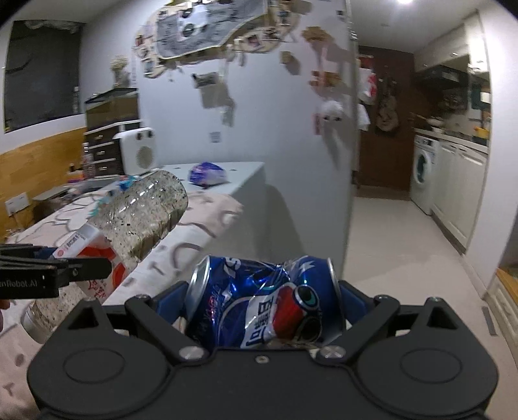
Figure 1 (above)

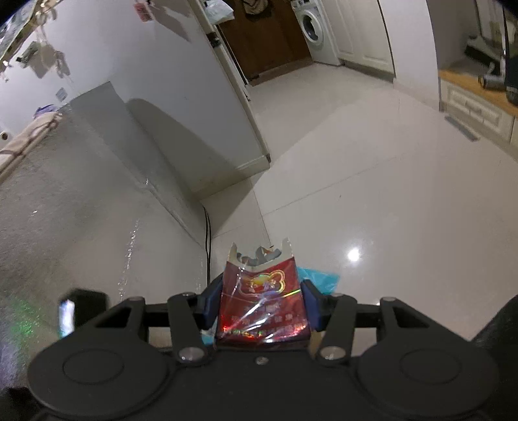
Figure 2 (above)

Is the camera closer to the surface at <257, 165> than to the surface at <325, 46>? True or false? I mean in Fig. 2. True
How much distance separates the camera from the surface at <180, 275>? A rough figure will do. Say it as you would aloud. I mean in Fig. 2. Sixty-eight centimetres
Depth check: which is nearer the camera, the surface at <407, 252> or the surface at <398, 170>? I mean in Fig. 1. The surface at <407, 252>
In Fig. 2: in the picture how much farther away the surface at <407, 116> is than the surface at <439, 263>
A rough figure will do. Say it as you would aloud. Fifty centimetres
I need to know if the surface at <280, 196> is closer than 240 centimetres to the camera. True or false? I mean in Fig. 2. True
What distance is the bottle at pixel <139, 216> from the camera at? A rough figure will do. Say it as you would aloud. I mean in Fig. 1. Twenty centimetres
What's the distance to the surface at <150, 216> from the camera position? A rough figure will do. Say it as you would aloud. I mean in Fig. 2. Sixty-five centimetres
